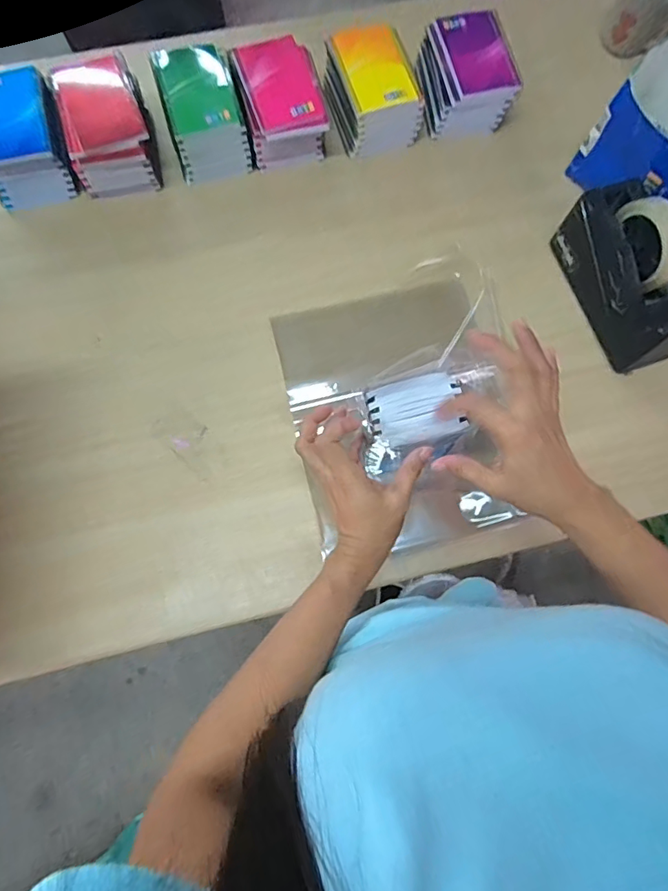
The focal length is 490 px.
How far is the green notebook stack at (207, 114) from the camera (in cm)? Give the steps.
Endpoints: (186, 46), (223, 179)
True span ≈ 18.3 cm
Span in pixels = sqrt((223 - 186)^2 + (179 - 46)^2) = 138 px
Depth = focal length * true span / span in pixels = 490 * 18.3 / 138 = 65.0 cm
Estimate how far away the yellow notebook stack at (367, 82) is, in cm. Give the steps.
Endpoints: (373, 24), (373, 156)
True span ≈ 17.7 cm
Span in pixels = 156 - 24 = 132 px
Depth = focal length * true span / span in pixels = 490 * 17.7 / 132 = 65.7 cm
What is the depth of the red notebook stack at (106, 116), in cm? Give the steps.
Endpoints: (88, 58), (124, 195)
True span ≈ 18.3 cm
Span in pixels = sqrt((124 - 88)^2 + (195 - 58)^2) = 142 px
Depth = focal length * true span / span in pixels = 490 * 18.3 / 142 = 63.1 cm
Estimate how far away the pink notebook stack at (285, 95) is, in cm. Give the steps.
Endpoints: (266, 39), (297, 165)
True span ≈ 16.9 cm
Span in pixels = sqrt((297 - 266)^2 + (165 - 39)^2) = 130 px
Depth = focal length * true span / span in pixels = 490 * 16.9 / 130 = 63.7 cm
